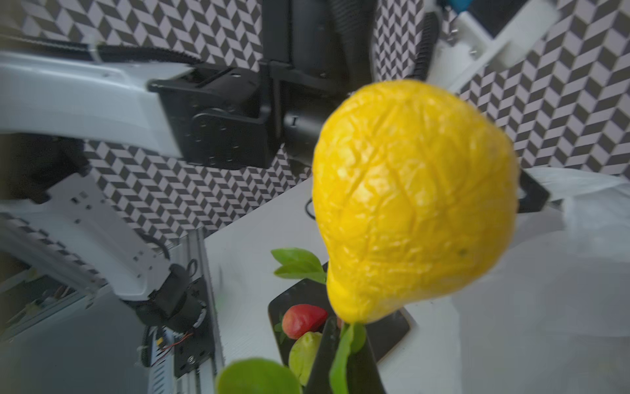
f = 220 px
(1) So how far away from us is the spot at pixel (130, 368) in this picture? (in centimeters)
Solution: About 42.0 cm
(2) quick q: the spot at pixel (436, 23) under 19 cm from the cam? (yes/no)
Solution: Yes
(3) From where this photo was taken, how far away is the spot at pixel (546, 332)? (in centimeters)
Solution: About 31.8 cm
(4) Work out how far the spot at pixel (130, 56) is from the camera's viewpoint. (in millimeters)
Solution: About 176 mm
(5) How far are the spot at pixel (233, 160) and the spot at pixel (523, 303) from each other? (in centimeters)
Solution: About 45.8 cm
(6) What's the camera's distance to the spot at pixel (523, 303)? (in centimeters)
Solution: About 35.1 cm
